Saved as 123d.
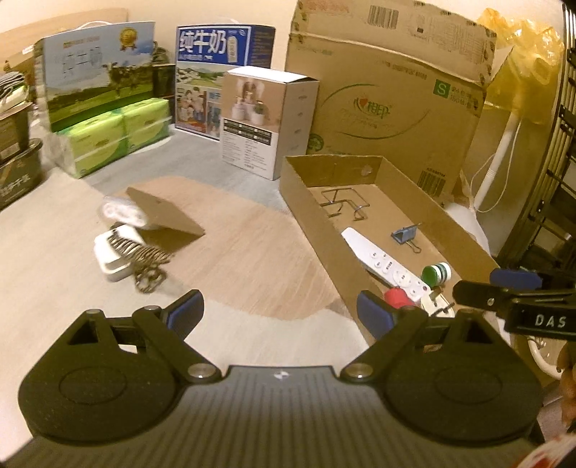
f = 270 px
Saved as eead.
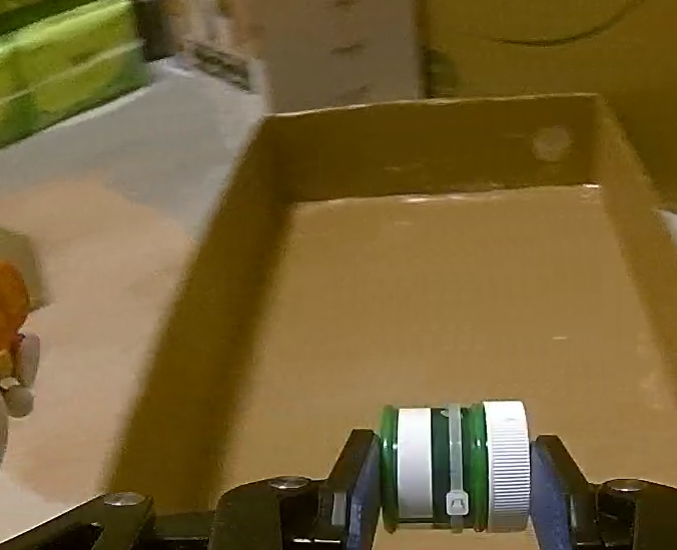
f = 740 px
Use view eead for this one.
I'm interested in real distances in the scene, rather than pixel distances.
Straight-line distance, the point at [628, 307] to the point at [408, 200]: 17 centimetres.
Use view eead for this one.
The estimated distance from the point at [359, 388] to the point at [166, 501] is 11 centimetres.
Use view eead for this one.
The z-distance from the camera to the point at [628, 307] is 36 centimetres.
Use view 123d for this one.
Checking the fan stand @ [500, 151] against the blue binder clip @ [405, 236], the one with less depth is the blue binder clip.
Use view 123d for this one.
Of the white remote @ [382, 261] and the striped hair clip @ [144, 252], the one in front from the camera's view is the striped hair clip.
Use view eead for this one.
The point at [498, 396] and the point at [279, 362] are 11 centimetres apart.
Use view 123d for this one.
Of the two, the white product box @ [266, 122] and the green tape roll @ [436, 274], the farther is the white product box.
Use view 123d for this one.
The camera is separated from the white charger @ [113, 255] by 26 centimetres.
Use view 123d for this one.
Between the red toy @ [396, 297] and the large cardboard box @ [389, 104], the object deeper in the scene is the large cardboard box.
